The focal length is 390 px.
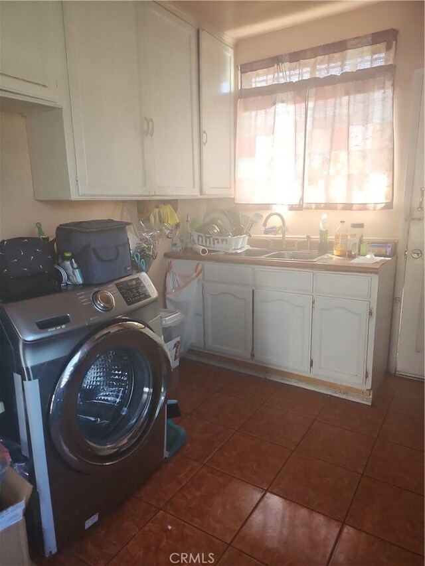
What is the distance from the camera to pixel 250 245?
316 centimetres

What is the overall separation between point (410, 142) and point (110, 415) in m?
2.39

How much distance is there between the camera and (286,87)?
111 inches

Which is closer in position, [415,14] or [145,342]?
[145,342]

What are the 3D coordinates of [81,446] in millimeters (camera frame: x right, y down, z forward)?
(-470, 588, 1395)

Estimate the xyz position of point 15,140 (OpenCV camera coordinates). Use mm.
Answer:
(-935, -678, 1849)

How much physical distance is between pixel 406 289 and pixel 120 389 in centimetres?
200

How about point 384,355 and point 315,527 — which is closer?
point 315,527

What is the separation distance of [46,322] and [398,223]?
2.34 metres

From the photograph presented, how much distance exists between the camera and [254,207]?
10.2ft

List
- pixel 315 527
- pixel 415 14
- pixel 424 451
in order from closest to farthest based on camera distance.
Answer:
pixel 315 527
pixel 424 451
pixel 415 14

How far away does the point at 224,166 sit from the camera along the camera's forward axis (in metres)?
3.04

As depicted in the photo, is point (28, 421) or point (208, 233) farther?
point (208, 233)

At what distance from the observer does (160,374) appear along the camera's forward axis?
171 centimetres

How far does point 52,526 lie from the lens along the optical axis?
4.49 ft

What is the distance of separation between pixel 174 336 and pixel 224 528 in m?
1.25

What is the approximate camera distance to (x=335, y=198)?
276cm

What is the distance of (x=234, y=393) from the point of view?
8.32 ft

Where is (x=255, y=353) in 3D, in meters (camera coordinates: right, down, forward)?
(0.30, 0.49, 2.70)

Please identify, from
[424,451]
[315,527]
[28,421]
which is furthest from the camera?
[424,451]

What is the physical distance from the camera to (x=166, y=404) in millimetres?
1791

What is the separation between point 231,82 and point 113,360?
238 cm

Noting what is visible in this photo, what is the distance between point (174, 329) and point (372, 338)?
121 centimetres
